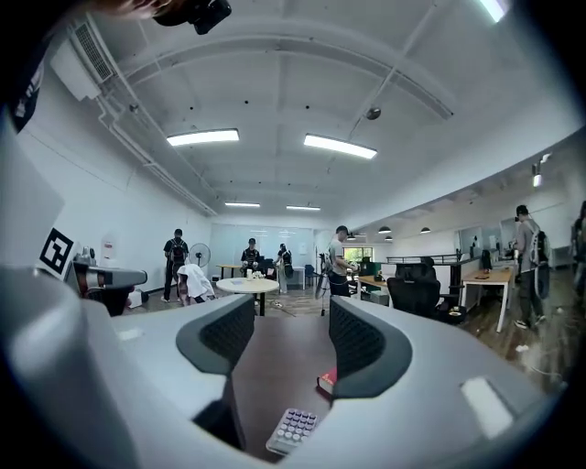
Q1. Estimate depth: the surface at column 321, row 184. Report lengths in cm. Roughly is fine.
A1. The depth is 486 centimeters.

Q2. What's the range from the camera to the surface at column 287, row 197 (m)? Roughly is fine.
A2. Its depth is about 5.84 meters.

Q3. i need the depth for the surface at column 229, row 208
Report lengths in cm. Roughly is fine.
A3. 559 centimeters.

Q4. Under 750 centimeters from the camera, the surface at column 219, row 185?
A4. Yes.

